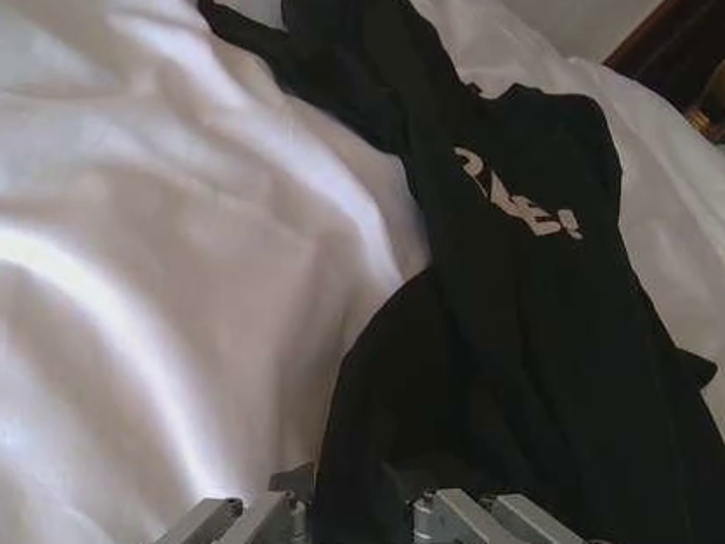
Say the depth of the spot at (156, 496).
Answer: 0.190 m
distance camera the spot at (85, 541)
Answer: 0.169 m
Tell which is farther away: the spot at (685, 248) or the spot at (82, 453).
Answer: the spot at (685, 248)
